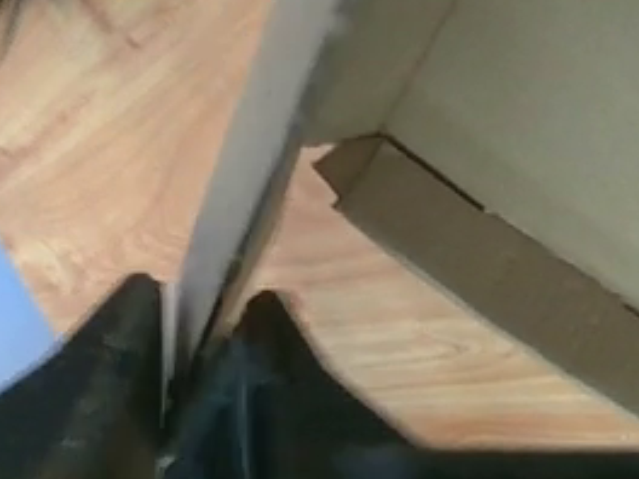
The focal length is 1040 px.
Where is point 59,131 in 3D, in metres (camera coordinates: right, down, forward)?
(-0.151, -0.062, 0.587)

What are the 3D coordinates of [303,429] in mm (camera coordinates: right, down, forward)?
(-2, 16, 90)

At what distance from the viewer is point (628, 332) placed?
1.061ft

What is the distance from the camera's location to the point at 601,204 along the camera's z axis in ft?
1.02

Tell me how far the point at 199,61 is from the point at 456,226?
0.16 m

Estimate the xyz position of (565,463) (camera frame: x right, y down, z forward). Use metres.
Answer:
(0.008, 0.007, 0.036)

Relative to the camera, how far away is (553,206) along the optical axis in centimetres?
32.2

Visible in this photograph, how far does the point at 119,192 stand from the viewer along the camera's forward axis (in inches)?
22.44

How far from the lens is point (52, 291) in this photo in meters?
0.73

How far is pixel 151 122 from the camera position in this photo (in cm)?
50.6

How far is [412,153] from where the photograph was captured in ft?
1.11

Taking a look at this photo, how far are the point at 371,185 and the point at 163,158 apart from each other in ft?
0.66

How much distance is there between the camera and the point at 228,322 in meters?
0.12

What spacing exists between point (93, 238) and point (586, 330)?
379mm

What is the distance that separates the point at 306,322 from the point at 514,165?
195mm

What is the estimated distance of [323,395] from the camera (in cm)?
9.9
